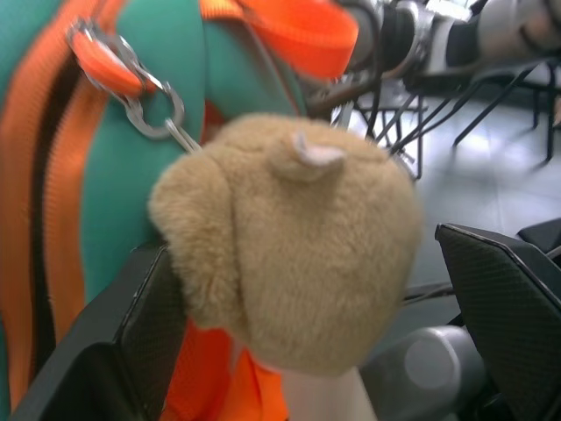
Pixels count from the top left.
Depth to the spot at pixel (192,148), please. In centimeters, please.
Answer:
9.5
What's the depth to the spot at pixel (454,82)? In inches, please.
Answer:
12.5
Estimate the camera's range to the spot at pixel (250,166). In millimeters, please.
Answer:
84
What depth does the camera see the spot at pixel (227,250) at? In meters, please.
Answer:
0.081
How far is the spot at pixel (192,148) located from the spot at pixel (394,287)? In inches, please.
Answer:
2.6
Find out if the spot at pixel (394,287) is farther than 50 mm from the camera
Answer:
yes
